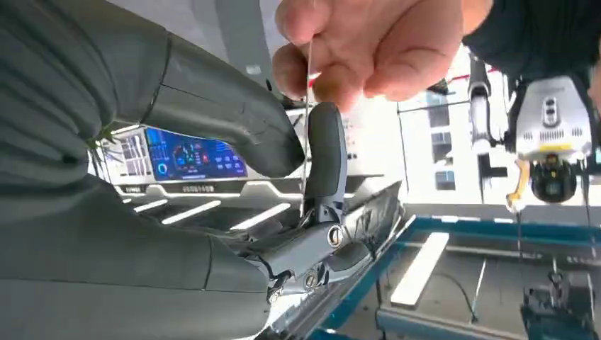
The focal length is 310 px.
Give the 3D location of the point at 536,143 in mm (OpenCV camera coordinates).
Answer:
(1077, -131, 1388)

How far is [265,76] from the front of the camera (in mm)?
1203

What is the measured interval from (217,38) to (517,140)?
55.81 inches

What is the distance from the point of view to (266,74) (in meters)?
1.21

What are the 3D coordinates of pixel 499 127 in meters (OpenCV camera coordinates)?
(1.029, -0.234, 1.580)

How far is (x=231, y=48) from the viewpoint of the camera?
43.94 inches

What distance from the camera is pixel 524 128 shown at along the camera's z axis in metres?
1.42

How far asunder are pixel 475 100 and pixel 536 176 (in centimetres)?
47.0

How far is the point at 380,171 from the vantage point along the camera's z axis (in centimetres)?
467.6

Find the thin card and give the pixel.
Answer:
[309,92]

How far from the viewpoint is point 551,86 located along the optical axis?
1.35 m

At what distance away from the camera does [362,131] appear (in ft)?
15.26

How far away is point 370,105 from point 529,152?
3.40 m

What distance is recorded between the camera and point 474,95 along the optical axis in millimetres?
1600
